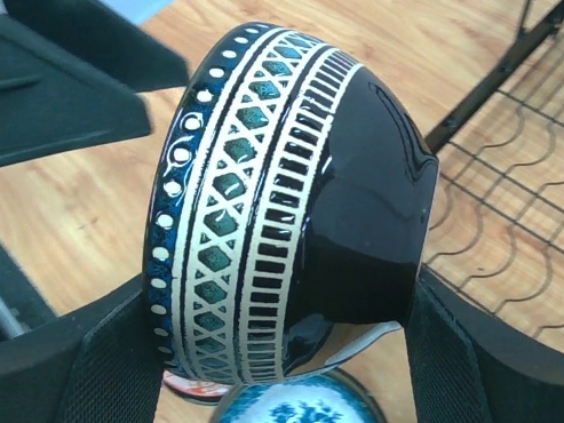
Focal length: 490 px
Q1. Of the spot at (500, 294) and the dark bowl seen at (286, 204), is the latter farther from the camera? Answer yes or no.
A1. No

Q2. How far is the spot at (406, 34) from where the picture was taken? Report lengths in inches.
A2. Approximately 24.2 in.

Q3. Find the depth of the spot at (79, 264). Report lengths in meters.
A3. Around 0.527 m.

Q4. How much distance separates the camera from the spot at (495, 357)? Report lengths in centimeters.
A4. Maybe 7.6 cm.

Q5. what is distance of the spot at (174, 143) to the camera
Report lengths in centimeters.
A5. Maybe 11.0 cm.

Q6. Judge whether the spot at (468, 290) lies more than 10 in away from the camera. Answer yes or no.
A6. Yes

